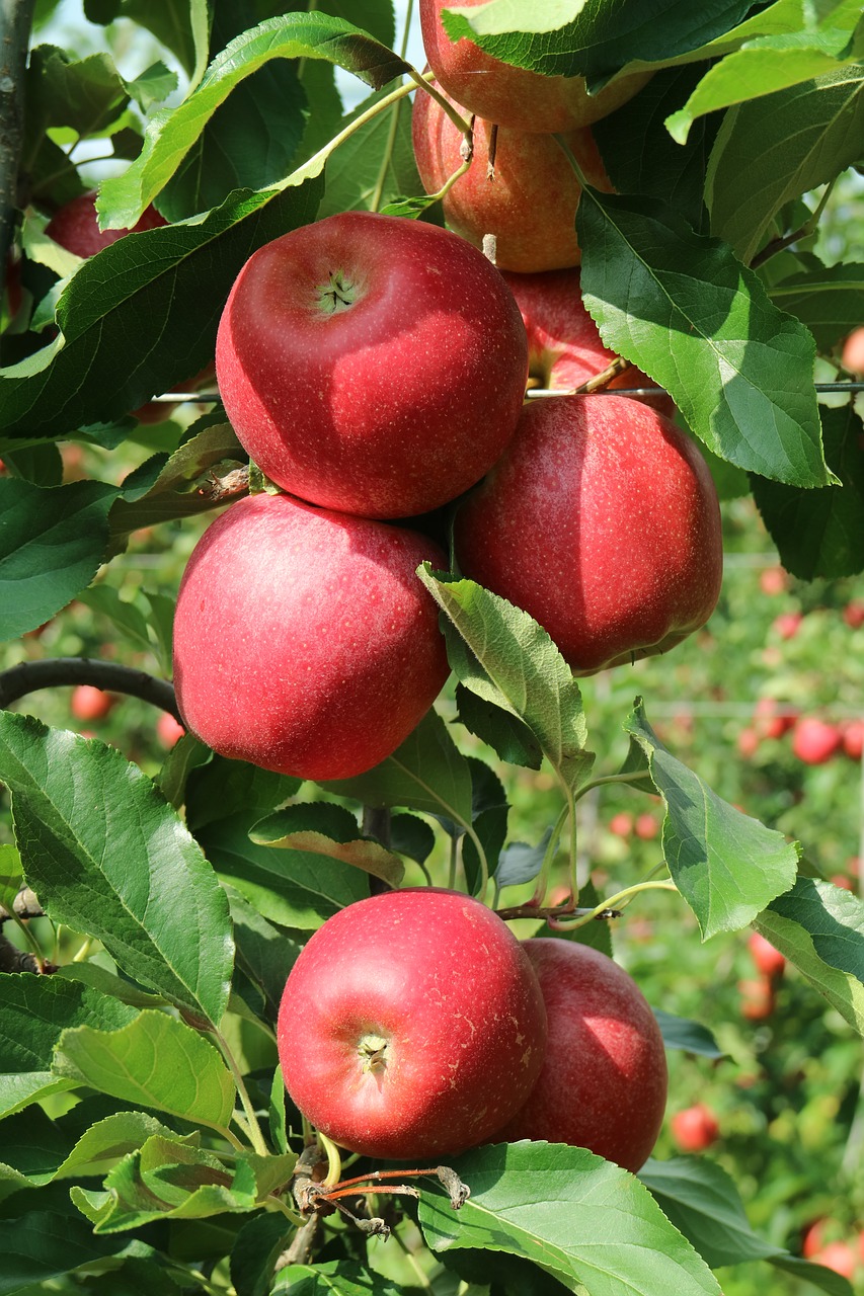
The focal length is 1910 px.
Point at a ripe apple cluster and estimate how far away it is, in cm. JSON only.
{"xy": [465, 1036], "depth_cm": 48.1}
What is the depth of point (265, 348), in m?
0.496
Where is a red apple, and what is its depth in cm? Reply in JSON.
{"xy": [373, 365], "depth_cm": 48.9}
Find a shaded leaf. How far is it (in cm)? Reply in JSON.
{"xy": [703, 333], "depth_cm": 51.3}
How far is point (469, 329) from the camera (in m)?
0.496
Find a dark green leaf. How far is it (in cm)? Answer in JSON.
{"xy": [221, 86], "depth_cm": 47.5}
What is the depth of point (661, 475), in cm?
52.9
